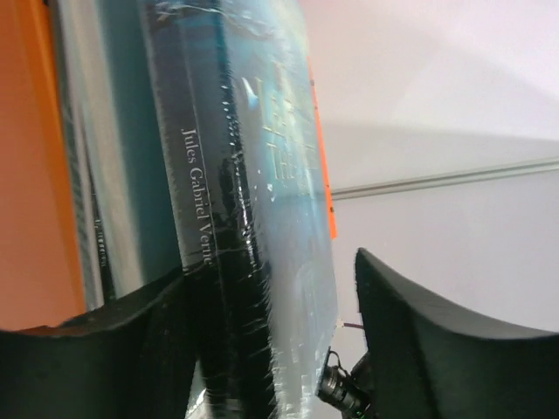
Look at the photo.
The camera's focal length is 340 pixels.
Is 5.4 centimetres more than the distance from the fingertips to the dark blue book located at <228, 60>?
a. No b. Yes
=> a
